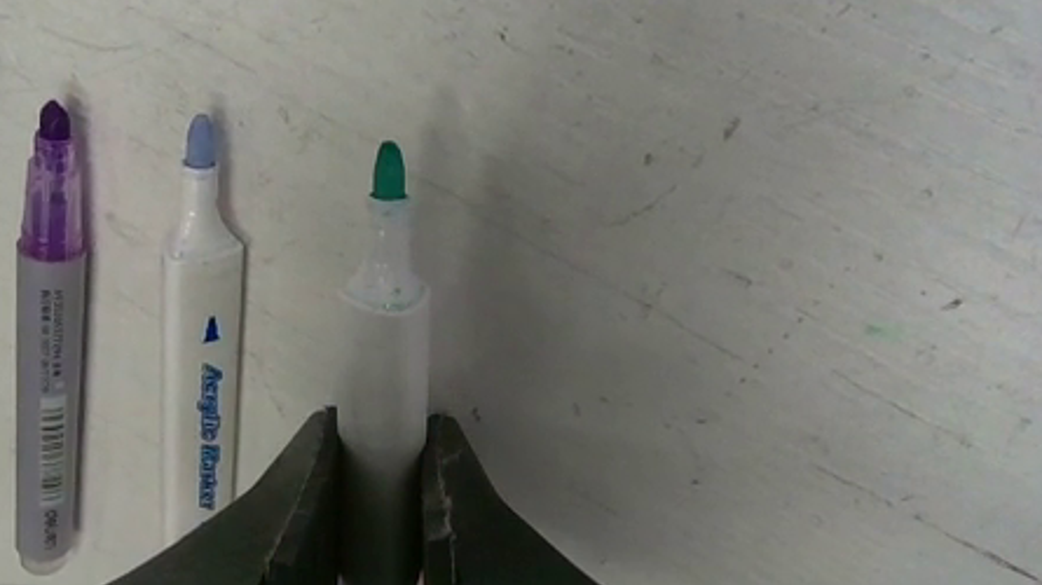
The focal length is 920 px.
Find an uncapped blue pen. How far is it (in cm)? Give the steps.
Position in the image: (204, 347)
Opposite edges: (162, 327), (242, 327)
Apparent size = 242 - 162 = 80 px
True size: about 1.3 cm
Depth = focal length * true size / apparent size = 920 * 1.3 / 80 = 14.9 cm
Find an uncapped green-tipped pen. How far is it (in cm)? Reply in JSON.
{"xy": [382, 312], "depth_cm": 12.5}
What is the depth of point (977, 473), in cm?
12.1
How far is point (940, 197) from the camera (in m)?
0.106
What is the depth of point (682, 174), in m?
0.116
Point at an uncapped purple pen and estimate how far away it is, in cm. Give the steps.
Position in the image: (50, 347)
Opposite edges: (17, 336), (85, 336)
Apparent size = 85 - 17 = 68 px
True size: about 1.1 cm
Depth = focal length * true size / apparent size = 920 * 1.1 / 68 = 14.9 cm
